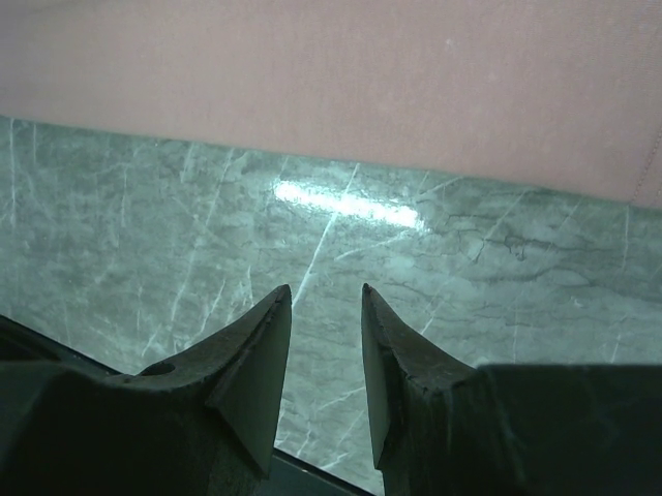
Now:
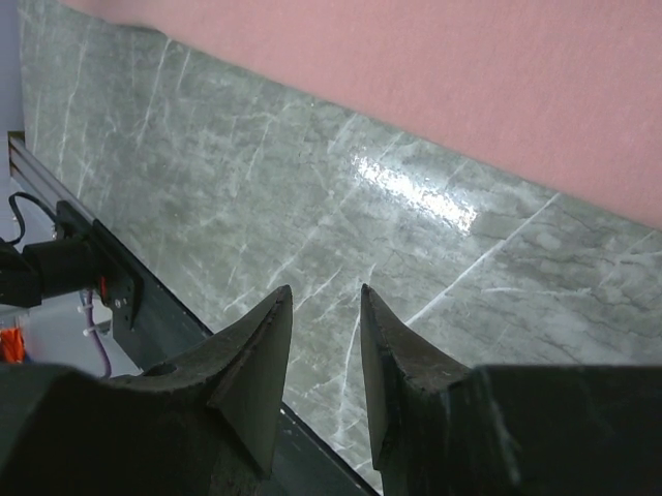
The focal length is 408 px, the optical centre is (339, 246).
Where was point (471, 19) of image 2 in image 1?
[249, 44]
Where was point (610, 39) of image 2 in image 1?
[347, 38]
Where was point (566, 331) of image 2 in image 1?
[401, 270]
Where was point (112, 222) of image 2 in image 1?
[10, 309]
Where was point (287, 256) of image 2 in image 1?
[179, 285]
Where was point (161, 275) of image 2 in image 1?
[75, 344]
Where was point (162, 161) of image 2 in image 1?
[42, 234]
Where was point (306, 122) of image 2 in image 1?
[156, 161]
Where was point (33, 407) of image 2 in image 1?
on the gripper
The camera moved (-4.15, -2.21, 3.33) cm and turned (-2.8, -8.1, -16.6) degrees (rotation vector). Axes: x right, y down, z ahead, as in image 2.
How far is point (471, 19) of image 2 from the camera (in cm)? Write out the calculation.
Same point in image 1: (249, 44)
Lens distortion: small
Without the rotation = (249, 44) rotated by (2.8, 8.1, 16.6) degrees = (370, 12)
Shift in x = 370 − 471 = -101 px
Pixels from centre = 370 − 339 = 31 px
Depth = (focal length × move right − pixels from centre × move ahead) ÷ shift = (408 × (-4.15) − 31 × 3.33) ÷ (-101) = (-1693.2 − 103.23) ÷ (-101) = -1796.43 ÷ (-101) = 17.8 cm
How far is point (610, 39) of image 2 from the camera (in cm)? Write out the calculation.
Same point in image 1: (347, 38)
Lens distortion: small
Without the rotation = (347, 38) rotated by (2.8, 8.1, 16.6) degrees = (471, 27)
Shift in x = 471 − 610 = -139 px
Pixels from centre = 471 − 339 = 132 px
Depth = (focal length × move right − pixels from centre × move ahead) ÷ shift = (408 × (-4.15) − 132 × 3.33) ÷ (-139) = (-1693.2 − 439.56) ÷ (-139) = -2132.76 ÷ (-139) = 15.3 cm
